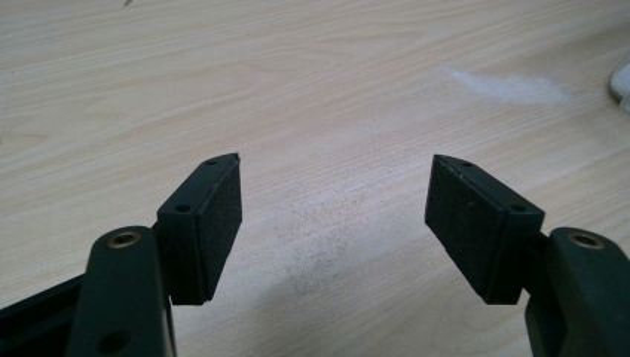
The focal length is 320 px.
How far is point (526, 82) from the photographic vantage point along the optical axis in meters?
0.194

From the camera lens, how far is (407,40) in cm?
22.2

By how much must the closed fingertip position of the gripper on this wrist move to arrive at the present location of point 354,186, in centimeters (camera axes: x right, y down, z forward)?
(0.9, 0.2, 4.1)

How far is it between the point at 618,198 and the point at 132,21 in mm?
325

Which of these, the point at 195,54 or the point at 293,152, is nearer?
the point at 293,152

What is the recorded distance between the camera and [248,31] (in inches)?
9.22

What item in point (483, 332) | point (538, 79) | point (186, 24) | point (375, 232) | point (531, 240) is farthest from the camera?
point (186, 24)

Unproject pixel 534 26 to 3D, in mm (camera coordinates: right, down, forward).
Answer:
(158, -110, 230)

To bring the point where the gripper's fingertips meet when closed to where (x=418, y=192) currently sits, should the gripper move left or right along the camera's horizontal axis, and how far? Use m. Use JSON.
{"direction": "right", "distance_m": 0.038}

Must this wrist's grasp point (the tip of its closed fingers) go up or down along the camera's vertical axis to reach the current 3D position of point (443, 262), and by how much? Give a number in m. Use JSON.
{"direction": "down", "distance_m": 0.032}

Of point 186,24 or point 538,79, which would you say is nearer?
point 538,79

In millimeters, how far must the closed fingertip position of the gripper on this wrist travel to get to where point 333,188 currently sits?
40

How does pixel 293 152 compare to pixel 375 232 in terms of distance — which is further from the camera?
pixel 293 152

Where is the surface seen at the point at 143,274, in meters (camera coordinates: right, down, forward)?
(-0.032, 0.018, 0.060)

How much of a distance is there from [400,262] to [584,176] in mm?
103

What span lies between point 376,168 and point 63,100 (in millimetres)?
192

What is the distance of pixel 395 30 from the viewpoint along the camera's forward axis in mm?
230

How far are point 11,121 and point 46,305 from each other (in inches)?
7.20

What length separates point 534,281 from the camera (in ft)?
0.235

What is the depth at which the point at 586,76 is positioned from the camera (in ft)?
0.643

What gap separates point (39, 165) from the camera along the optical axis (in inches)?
6.48

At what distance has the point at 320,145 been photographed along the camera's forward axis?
168 mm

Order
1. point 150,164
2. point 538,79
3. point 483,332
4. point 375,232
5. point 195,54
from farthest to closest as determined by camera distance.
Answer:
1. point 195,54
2. point 538,79
3. point 150,164
4. point 375,232
5. point 483,332

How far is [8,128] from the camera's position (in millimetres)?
181

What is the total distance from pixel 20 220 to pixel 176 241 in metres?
0.125

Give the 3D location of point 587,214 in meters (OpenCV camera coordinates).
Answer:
(0.120, 0.016, 0.141)

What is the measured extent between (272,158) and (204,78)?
0.083 meters
